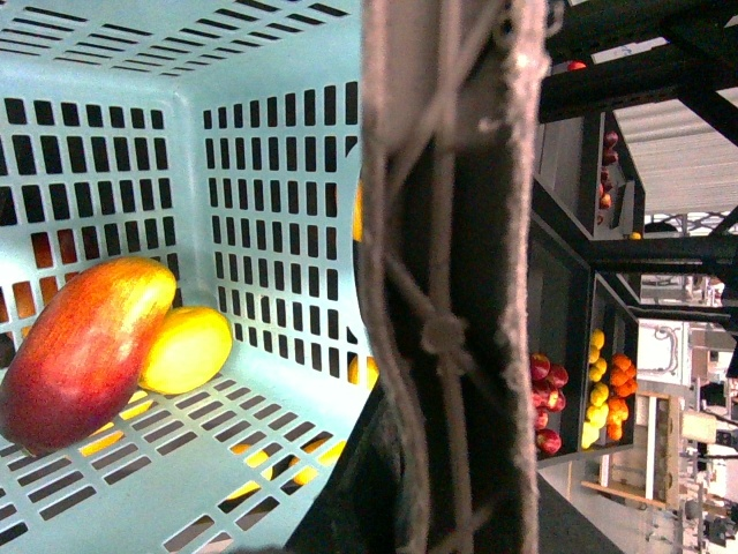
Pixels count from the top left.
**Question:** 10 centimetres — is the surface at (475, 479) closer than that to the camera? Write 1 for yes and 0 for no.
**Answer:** 1

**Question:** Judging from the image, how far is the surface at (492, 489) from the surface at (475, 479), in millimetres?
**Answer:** That's roughly 2 millimetres.

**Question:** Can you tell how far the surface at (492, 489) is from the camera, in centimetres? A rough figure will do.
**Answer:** About 5 centimetres.

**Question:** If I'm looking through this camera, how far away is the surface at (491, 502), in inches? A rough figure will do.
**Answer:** Its depth is about 2 inches.

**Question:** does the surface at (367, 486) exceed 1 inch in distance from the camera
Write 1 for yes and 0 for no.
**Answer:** 1

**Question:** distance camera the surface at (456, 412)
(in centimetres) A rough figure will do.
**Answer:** It's roughly 5 centimetres from the lens.

